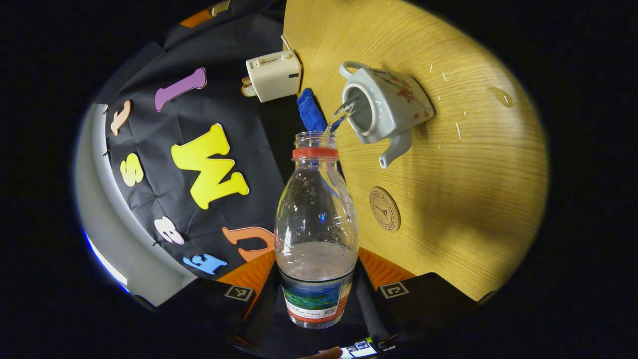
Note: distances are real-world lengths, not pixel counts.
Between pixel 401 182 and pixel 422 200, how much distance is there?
42 mm

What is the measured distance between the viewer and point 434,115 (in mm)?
94

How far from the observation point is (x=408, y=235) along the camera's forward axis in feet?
0.653

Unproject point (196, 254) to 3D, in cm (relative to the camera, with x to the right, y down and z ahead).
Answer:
(-74.9, 50.0, 67.5)

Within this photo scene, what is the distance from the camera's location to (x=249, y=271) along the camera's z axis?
86 mm

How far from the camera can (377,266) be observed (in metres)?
0.092

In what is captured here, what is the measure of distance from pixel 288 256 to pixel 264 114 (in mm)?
581

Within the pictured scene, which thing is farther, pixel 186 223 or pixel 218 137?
pixel 186 223

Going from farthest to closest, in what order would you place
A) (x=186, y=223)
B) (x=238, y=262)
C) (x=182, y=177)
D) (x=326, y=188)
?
(x=238, y=262) → (x=186, y=223) → (x=182, y=177) → (x=326, y=188)

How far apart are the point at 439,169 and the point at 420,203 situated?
0.197ft

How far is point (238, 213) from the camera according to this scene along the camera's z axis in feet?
2.059

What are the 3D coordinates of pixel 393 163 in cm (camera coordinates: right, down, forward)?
(9.8, -2.9, 19.0)

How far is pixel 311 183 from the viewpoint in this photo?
8.9 centimetres

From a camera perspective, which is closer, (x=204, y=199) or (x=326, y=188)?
(x=326, y=188)

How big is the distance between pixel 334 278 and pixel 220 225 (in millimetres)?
757

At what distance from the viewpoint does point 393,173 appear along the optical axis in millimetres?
199

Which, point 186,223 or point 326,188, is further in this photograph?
point 186,223

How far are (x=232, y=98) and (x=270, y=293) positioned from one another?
2.221ft

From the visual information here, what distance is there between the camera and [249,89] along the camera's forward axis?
404 millimetres

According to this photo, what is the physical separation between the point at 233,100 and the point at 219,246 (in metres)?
0.810

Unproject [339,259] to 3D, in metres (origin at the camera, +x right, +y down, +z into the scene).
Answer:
(0.013, 0.052, 0.084)

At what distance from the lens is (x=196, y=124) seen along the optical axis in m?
0.475

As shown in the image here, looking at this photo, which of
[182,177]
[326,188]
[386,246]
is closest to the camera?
[326,188]
